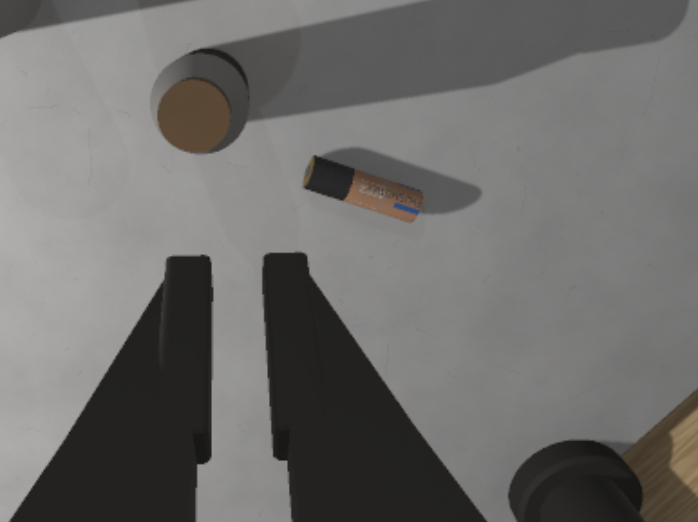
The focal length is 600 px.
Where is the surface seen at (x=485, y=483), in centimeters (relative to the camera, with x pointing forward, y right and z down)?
(48.0, 9.7, 16.4)

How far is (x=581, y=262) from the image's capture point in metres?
0.420

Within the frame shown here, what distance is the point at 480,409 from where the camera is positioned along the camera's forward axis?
0.453m

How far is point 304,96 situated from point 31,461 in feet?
1.057

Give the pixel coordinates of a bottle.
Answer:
(201,102)

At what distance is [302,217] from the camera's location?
0.376 metres

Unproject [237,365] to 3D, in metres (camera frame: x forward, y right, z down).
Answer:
(0.409, -0.078, 0.072)

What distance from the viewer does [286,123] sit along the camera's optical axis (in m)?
0.352

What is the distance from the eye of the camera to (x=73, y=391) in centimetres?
39.7

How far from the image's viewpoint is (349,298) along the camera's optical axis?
404mm

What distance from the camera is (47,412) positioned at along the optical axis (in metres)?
0.400

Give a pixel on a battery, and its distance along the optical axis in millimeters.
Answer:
[362,188], 354 millimeters

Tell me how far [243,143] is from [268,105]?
0.027m

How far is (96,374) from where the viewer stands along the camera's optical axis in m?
0.395
